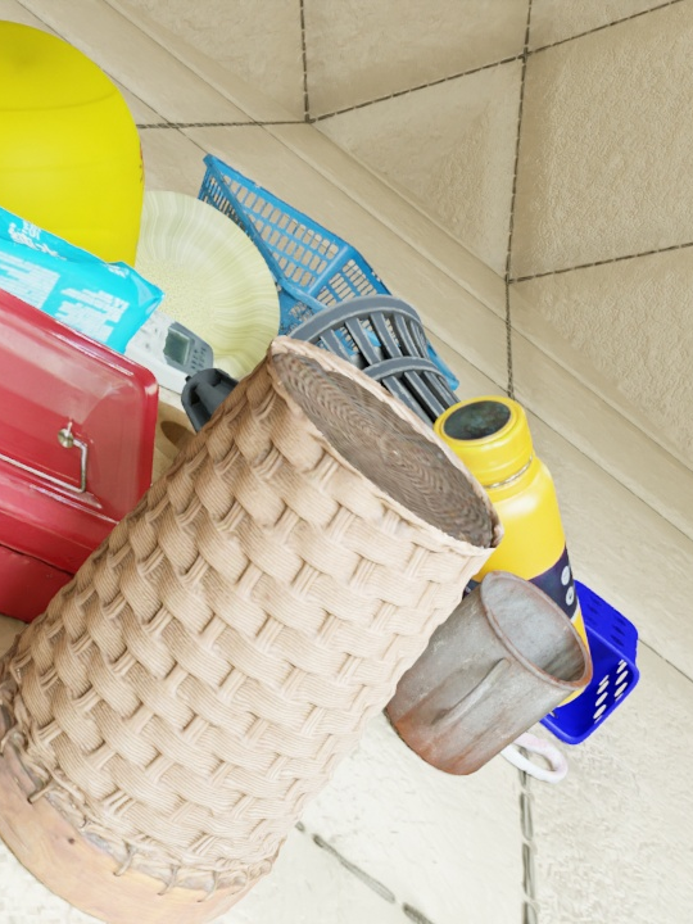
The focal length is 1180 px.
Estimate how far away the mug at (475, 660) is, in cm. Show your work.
Edge pixels: (408, 746), (560, 608)
Actual span across the line of sight ≈ 12.9 cm
Span in pixels = sqrt((560 - 408)^2 + (746 - 608)^2) = 205 px
Distance from the camera = focal length * actual span / span in pixels = 1180 * 12.9 / 205 = 74.3 cm
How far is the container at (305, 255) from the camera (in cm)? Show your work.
Edge pixels: (209, 154), (310, 318)
Actual span across the line of sight ≈ 22.2 cm
Span in pixels = sqrt((310 - 209)^2 + (318 - 154)^2) = 193 px
Distance from the camera = focal length * actual span / span in pixels = 1180 * 22.2 / 193 = 135.7 cm
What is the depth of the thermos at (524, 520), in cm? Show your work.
Edge pixels: (520, 404), (586, 649)
Actual span across the line of sight ≈ 17.3 cm
Span in pixels = sqrt((586 - 520)^2 + (649 - 404)^2) = 254 px
Distance from the camera = focal length * actual span / span in pixels = 1180 * 17.3 / 254 = 80.4 cm
